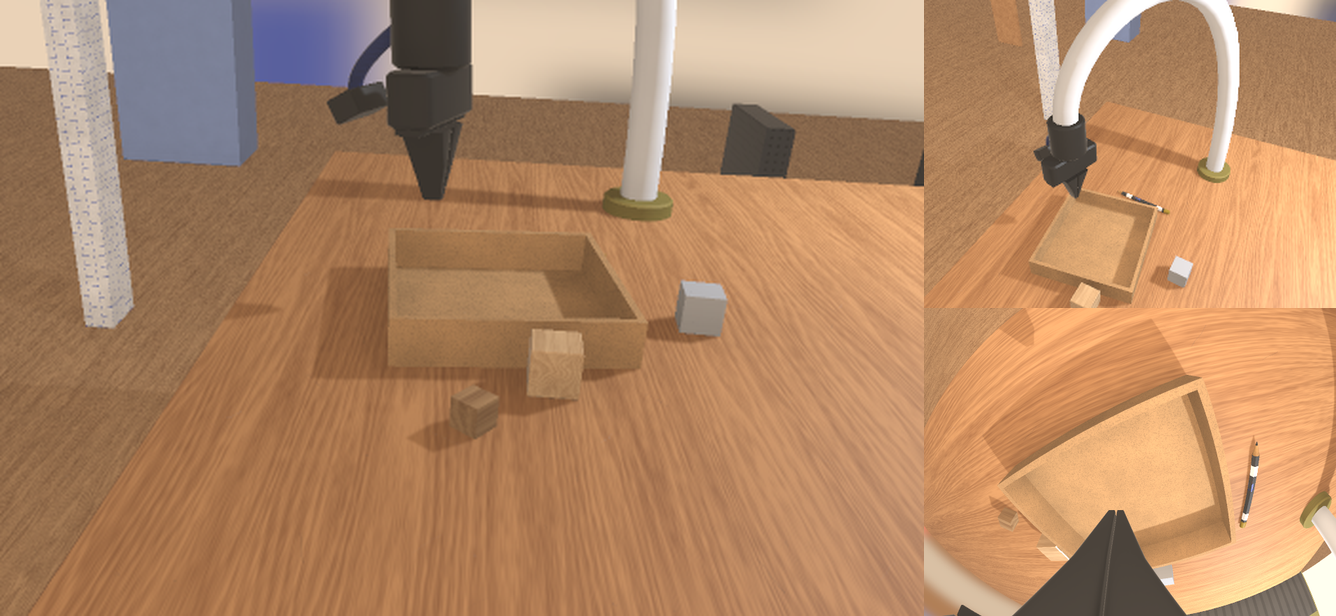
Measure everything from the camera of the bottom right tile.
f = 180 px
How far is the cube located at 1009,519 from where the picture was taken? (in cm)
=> 22.3 centimetres
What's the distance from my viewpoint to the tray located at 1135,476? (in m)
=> 0.193 metres
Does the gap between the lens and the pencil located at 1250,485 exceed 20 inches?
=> nope
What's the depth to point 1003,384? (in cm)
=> 14.6 centimetres
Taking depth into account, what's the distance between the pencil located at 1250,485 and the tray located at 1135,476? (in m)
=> 0.147 metres
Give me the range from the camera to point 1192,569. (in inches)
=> 12.2 inches
